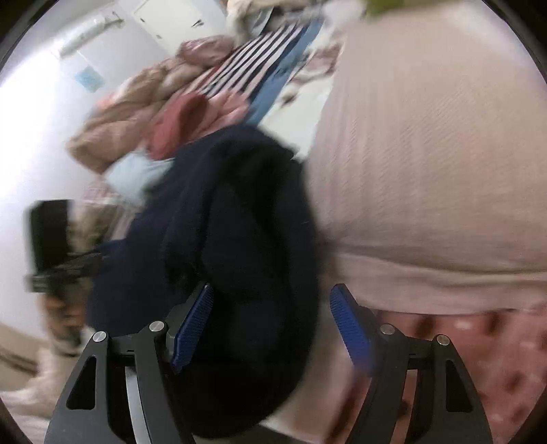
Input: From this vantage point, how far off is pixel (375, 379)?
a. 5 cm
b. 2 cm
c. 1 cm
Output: a
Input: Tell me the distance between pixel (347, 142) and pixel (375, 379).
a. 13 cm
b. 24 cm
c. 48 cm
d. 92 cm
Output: a
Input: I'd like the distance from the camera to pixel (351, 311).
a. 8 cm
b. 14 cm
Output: a
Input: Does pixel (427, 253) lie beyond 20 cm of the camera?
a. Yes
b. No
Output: b
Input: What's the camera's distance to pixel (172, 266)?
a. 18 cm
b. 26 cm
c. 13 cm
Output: c
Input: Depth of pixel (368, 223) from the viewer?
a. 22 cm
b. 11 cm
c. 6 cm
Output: b
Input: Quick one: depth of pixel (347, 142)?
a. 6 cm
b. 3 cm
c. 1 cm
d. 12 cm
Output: d
